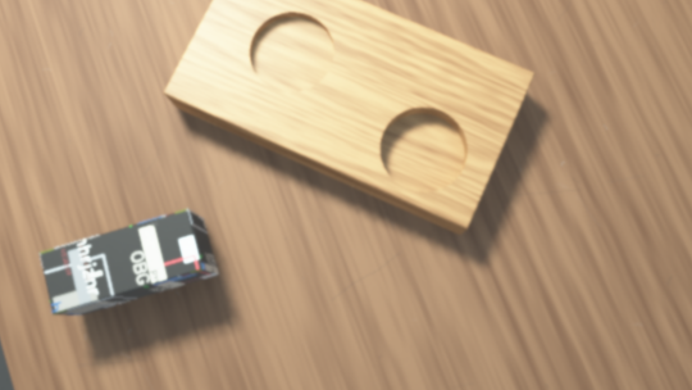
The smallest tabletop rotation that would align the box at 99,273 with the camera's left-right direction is 17 deg.
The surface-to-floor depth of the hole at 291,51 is 0.5cm.
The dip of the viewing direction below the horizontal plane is 79 deg.
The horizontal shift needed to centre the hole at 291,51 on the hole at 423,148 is 7.7cm.
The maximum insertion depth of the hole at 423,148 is 0.9cm.
